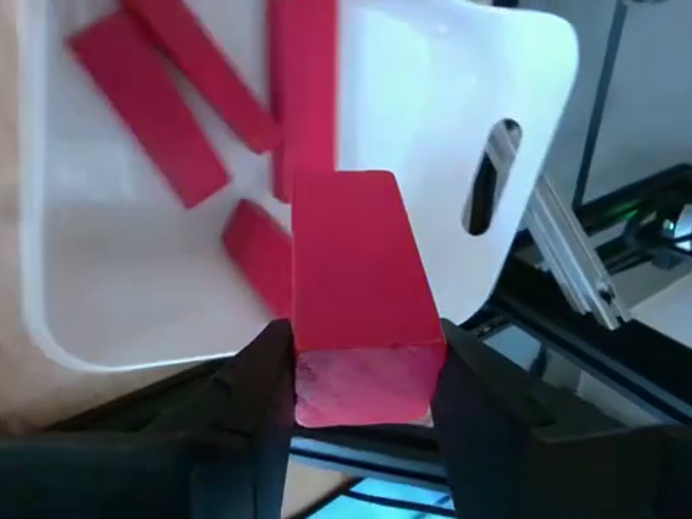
The surface at (108, 203) and the surface at (212, 133) are 5 cm apart.
From where the picture was taken, the surface at (212, 133) is about 21 cm away.
In this photo, of the surface at (319, 307) and the surface at (153, 302), the one closer to the camera is the surface at (319, 307).
Between the surface at (16, 72) and the surface at (270, 92), the greater distance from the camera belongs to the surface at (270, 92).
